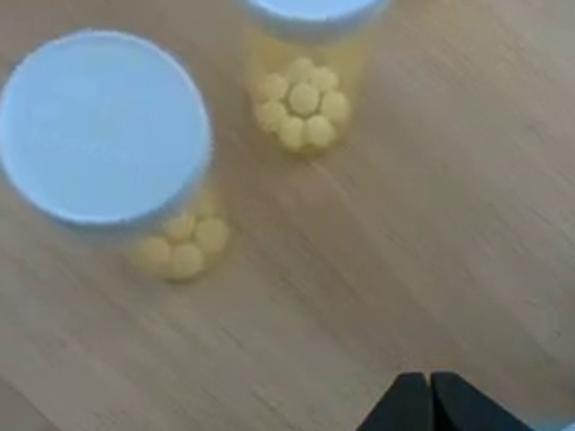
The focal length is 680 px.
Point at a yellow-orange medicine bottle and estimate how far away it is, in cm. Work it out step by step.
Pixel: (101, 137)
Opposite edges: (79, 230), (173, 59)
Apparent size = sqrt((173 - 79)**2 + (230 - 59)**2) = 195 px
True size ~ 2.5 cm
Distance = focal length * true size / apparent size = 680 * 2.5 / 195 = 8.7 cm
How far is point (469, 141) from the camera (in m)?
0.158
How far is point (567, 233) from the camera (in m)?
0.158
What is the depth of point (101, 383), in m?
0.140
